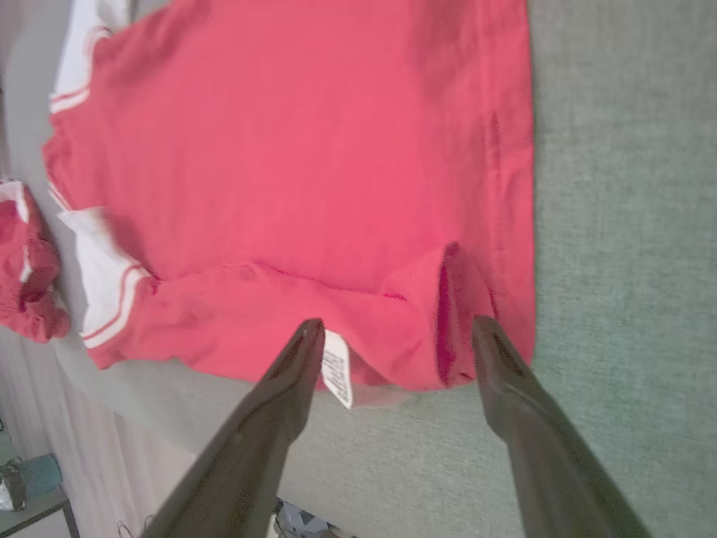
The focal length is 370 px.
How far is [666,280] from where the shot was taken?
0.369ft

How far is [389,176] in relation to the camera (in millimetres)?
163

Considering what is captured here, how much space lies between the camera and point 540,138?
13.0cm

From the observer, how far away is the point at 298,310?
0.198 m

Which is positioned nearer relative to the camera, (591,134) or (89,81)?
(591,134)

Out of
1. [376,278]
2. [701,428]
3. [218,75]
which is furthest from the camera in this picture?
[218,75]

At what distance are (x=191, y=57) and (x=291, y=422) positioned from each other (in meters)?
0.240

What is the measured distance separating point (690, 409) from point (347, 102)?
0.600ft

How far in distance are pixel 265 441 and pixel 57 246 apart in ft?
1.594

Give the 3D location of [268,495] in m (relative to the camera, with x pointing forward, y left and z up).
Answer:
(0.068, 0.017, -0.043)

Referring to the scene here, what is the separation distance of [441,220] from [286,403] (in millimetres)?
99

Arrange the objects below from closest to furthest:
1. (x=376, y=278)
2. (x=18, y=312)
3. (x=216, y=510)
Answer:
(x=216, y=510) → (x=376, y=278) → (x=18, y=312)

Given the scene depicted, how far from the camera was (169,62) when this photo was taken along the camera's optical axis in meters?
0.251

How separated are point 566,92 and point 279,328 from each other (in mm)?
176

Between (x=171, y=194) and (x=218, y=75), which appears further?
(x=171, y=194)

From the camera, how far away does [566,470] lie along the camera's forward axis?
0.057 m

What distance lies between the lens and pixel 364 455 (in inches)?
8.19

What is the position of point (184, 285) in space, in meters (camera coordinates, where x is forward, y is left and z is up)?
(0.260, 0.118, -0.012)

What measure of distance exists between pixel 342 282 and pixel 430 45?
10.7 centimetres

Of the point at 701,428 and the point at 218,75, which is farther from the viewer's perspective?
the point at 218,75

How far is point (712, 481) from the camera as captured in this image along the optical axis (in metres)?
0.111

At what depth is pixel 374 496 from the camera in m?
0.213

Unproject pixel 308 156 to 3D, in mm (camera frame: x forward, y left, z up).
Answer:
(190, 25, 55)
